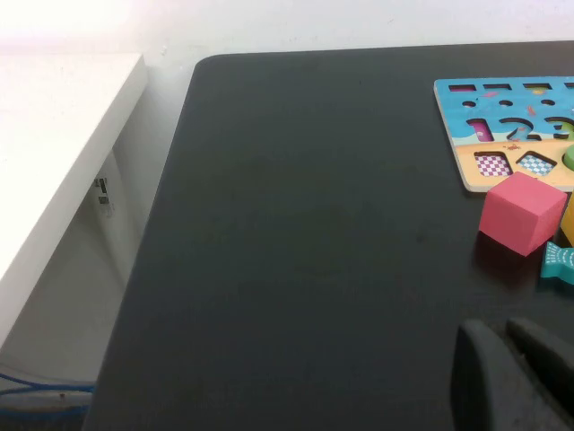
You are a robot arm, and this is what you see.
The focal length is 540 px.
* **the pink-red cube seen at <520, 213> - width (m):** 0.05
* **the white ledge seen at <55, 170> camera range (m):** 0.46
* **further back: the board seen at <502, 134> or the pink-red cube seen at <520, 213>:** board
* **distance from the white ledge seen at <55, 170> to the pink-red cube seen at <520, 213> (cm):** 37
